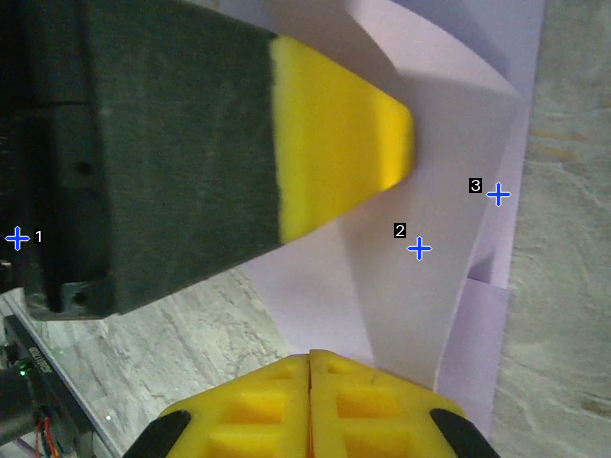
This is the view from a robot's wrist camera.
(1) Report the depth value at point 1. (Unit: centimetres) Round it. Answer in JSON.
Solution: {"estimate_cm": 7}
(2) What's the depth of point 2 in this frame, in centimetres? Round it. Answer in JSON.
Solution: {"estimate_cm": 9}
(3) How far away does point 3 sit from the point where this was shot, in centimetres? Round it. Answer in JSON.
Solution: {"estimate_cm": 8}
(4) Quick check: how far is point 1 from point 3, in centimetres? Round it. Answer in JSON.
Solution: {"estimate_cm": 10}
